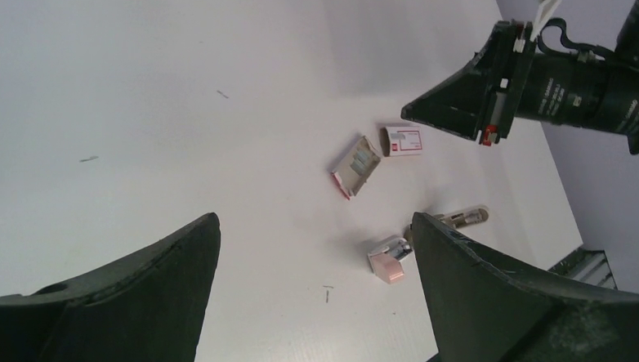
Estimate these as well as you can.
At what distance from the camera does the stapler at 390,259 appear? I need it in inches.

around 14.1 inches

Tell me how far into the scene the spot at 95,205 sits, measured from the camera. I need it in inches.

around 11.0 inches

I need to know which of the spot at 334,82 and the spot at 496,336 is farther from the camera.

the spot at 334,82

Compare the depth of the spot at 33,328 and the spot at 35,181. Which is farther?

the spot at 35,181

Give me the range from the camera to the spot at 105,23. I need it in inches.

around 12.5 inches

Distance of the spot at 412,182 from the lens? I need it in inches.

around 18.7 inches

